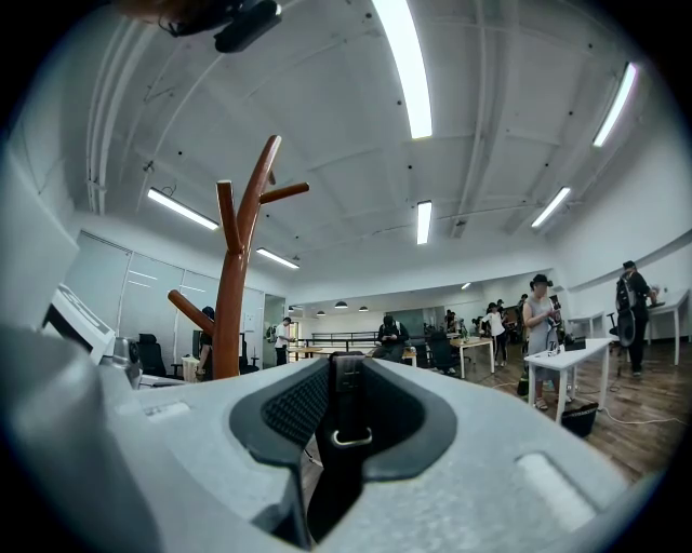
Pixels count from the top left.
Distance from camera: which is greater, the spot at pixel (198, 250) or the spot at pixel (476, 233)?
spot at pixel (476, 233)
Where in the image can you see a stand? If something is missing from the image, reply skip.
(229, 313)
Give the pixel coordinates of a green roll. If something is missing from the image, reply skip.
skip
Which would the camera see as farther away: the spot at pixel (215, 218) or the spot at pixel (255, 354)?
spot at pixel (255, 354)
